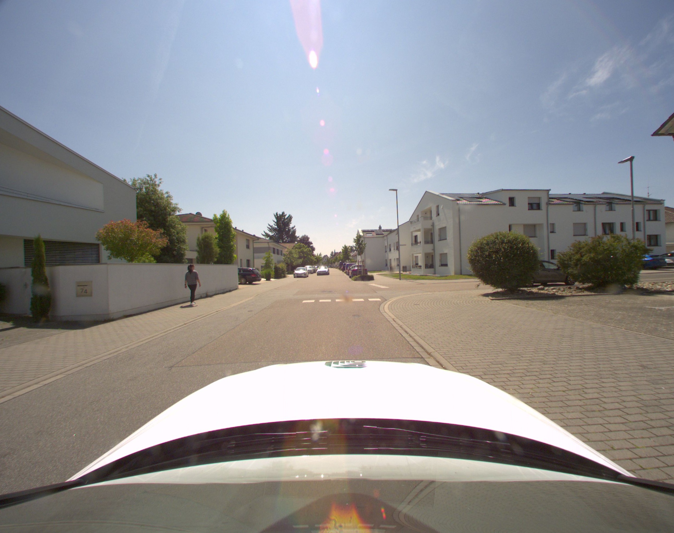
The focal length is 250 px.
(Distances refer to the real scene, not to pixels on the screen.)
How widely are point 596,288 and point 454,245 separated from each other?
15756mm

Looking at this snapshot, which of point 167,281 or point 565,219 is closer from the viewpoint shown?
point 167,281

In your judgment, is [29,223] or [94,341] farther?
[29,223]

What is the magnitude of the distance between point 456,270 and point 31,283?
92.7 ft

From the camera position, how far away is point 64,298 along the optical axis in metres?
7.73

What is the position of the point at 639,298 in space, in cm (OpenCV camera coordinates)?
(974, 107, 825)

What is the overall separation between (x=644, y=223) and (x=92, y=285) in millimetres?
47472

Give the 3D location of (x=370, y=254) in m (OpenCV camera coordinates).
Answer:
(6.21, -2.17, 54.93)

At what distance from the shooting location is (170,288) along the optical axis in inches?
422

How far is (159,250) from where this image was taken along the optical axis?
12188 millimetres

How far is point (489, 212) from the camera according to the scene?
26398 millimetres

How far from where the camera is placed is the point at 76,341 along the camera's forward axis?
578 cm

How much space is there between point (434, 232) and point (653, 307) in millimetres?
23553

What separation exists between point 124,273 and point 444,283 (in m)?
17.0

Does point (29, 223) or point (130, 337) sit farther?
point (29, 223)

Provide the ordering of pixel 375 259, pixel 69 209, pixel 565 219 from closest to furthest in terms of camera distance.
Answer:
pixel 69 209
pixel 565 219
pixel 375 259

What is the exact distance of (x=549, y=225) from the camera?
27236 mm

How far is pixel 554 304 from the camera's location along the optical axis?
7803 millimetres

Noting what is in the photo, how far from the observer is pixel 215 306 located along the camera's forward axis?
10588 mm

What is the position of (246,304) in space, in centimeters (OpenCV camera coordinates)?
(-404, 165, 1072)

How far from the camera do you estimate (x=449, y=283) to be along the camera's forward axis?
17.2m

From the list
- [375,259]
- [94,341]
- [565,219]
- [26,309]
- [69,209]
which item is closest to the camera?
[94,341]

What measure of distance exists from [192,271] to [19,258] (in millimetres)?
6083
